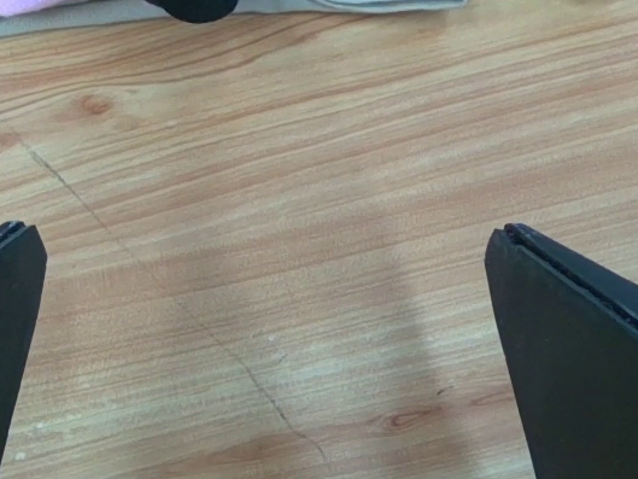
The distance between the lens and the spot at pixel (579,110) is 24.5 centimetres.
The distance between the lens and the spot at pixel (181,274) is 21.7 centimetres.
The distance between the lens and the spot at pixel (300,212) is 22.7 centimetres.
